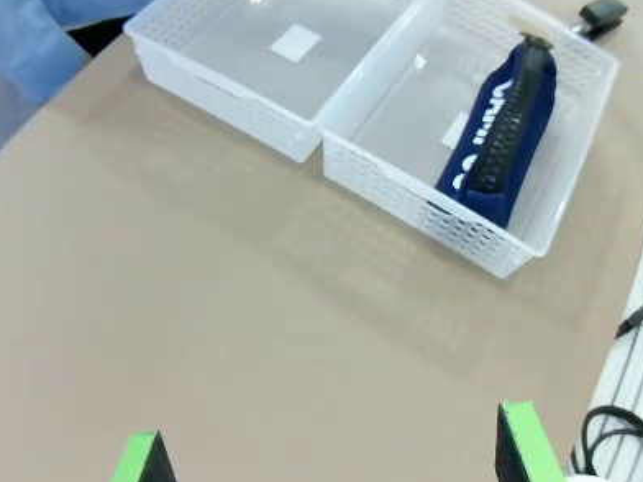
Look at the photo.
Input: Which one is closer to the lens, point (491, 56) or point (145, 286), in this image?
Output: point (145, 286)
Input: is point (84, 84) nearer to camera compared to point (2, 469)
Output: no
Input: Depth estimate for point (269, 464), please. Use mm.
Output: 429 mm
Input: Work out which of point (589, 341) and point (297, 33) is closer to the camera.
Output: point (589, 341)
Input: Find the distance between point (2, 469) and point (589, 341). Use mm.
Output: 517 mm
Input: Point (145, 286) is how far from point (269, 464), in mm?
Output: 180 mm
